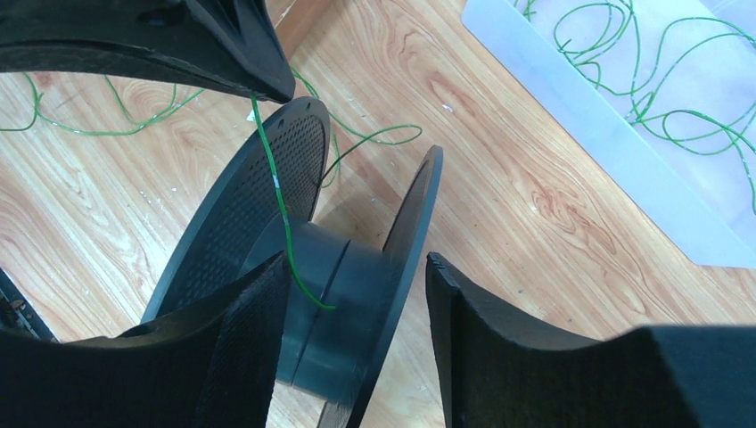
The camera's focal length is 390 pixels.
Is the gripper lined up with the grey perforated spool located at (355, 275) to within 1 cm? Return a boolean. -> false
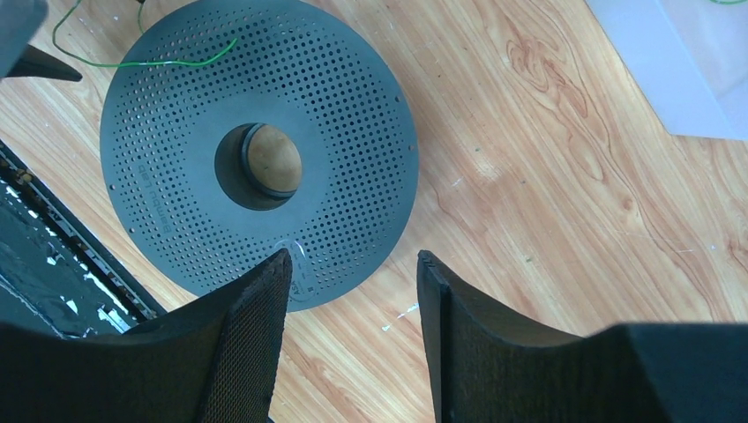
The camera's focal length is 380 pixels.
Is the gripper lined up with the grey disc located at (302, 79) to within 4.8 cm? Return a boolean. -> true
